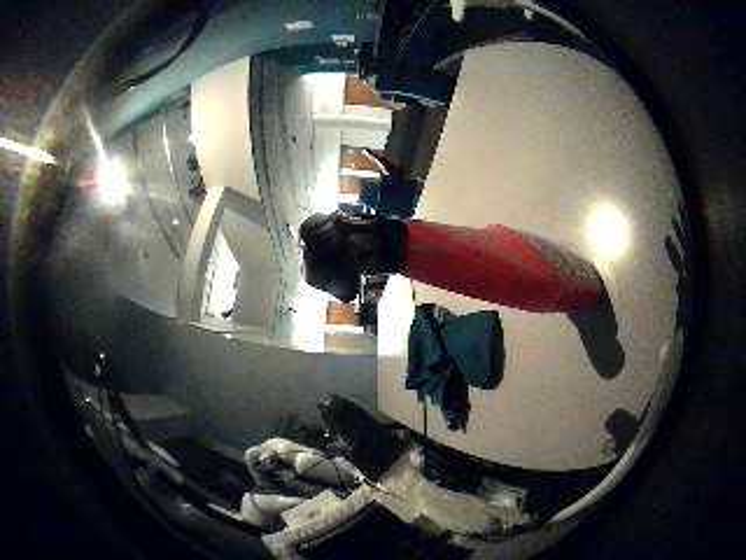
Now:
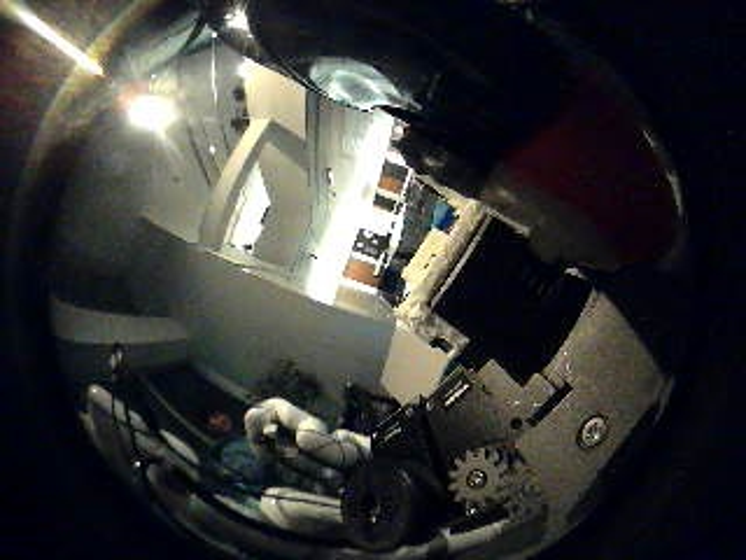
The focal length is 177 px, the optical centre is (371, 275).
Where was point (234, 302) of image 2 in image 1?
[223, 369]
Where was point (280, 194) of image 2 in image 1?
[247, 257]
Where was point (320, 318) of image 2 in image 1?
[311, 367]
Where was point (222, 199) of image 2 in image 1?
[193, 270]
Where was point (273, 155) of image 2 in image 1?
[233, 219]
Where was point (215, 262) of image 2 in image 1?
[198, 333]
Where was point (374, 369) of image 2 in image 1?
[373, 403]
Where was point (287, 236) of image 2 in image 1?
[262, 296]
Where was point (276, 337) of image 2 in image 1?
[272, 395]
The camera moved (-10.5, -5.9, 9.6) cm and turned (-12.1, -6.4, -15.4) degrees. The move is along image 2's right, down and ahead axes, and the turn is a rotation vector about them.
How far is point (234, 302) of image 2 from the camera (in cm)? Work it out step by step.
In image 1: (223, 369)
Lens distortion: too large to triangulate
Estimated depth ≈ 214.7 cm
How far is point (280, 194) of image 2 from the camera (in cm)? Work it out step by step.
In image 1: (247, 257)
Lens distortion: too large to triangulate
Estimated depth ≈ 391.1 cm
